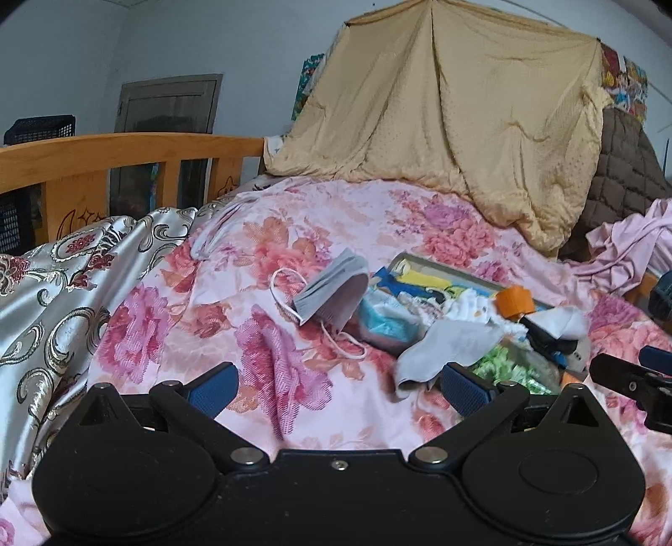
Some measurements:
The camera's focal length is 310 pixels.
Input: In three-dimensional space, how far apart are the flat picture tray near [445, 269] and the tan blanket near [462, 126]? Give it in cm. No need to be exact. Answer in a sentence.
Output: The real-world distance between the flat picture tray near [445, 269] and the tan blanket near [462, 126] is approximately 72 centimetres.
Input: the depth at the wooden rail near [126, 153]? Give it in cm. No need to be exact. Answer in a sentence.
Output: From where the picture was taken, the wooden rail near [126, 153] is about 38 centimetres away.
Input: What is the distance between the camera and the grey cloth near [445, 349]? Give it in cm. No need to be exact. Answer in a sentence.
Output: The z-distance from the camera to the grey cloth near [445, 349] is 29 centimetres.
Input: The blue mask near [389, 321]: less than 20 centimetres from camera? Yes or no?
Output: No.
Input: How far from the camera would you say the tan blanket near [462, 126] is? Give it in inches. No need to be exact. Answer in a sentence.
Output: The tan blanket near [462, 126] appears at a camera distance of 39 inches.
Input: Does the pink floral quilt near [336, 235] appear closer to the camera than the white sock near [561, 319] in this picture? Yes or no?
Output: No.
